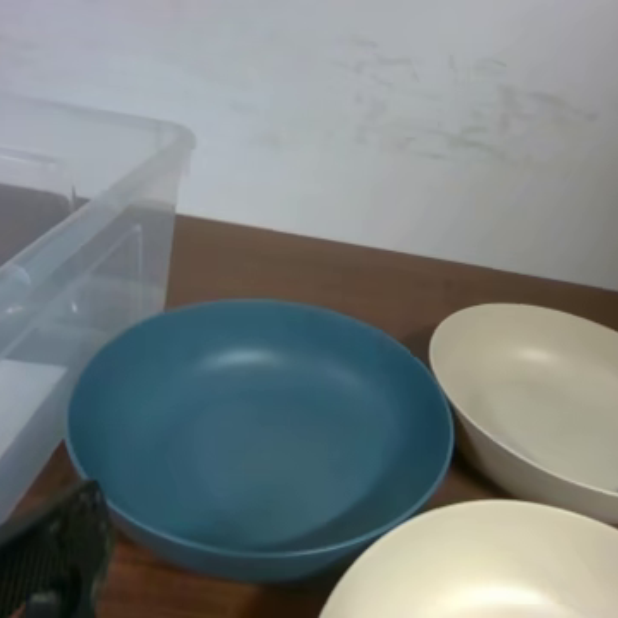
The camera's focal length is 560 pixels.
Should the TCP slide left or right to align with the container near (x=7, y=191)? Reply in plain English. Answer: My answer: left.
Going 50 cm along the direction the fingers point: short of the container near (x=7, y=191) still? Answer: no
